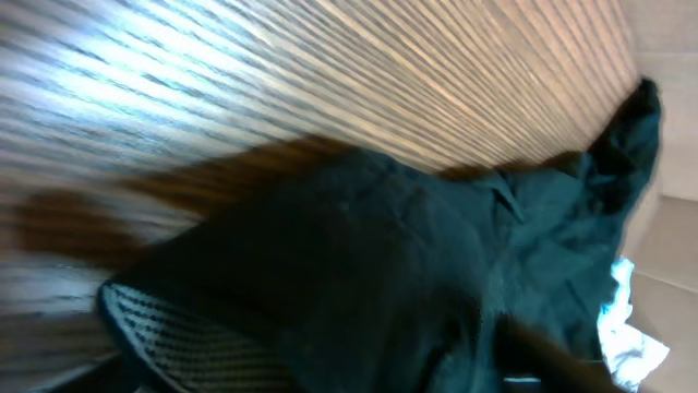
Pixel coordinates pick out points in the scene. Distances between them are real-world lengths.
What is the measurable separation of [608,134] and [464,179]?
0.22 meters

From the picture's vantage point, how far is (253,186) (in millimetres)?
99

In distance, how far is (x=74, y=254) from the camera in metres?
0.08

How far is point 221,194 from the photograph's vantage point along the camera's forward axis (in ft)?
0.31

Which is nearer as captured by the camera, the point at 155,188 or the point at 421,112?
the point at 155,188

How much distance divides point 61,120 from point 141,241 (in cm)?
3.1

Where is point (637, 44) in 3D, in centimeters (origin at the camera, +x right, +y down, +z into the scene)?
(21.8, -11.7, 26.6)

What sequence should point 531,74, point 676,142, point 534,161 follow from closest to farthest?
point 531,74, point 534,161, point 676,142

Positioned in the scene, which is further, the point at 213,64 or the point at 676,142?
the point at 676,142

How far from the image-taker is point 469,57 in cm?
14.3

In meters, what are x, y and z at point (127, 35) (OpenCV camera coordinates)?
(-0.044, -0.032, 0.068)

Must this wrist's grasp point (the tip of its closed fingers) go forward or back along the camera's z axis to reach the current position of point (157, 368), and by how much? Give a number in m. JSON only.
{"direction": "back", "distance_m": 0.027}

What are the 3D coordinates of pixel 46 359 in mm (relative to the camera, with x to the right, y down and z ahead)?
(-69, 37, 79)

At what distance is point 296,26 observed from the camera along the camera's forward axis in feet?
0.30

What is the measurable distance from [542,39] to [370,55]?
11.8 centimetres

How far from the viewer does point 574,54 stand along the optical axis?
0.681 ft

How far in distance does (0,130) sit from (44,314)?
0.132ft

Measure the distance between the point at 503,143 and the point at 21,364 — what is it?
0.20m

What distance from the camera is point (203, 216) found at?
92 millimetres

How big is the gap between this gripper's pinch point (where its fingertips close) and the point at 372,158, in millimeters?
53

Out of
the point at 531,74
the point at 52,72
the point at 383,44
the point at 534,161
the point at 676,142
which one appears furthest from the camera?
the point at 676,142

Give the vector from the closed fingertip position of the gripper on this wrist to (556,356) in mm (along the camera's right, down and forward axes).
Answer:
(41, -3, -27)

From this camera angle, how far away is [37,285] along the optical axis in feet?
0.24

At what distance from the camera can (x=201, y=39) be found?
77mm

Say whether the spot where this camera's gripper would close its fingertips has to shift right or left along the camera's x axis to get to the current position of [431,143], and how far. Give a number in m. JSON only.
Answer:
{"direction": "right", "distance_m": 0.034}

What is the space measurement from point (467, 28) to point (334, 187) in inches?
3.30

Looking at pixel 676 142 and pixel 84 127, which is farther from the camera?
pixel 676 142
